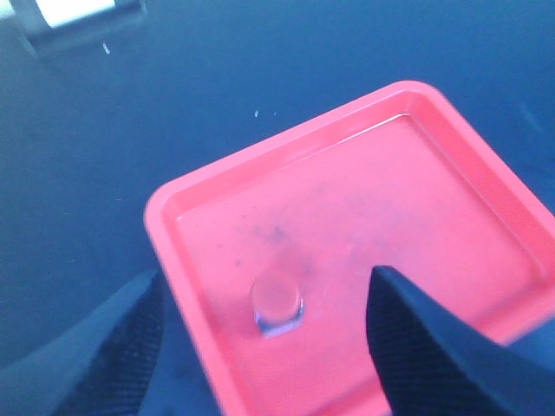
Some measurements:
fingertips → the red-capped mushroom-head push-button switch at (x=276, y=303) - 207 millimetres.
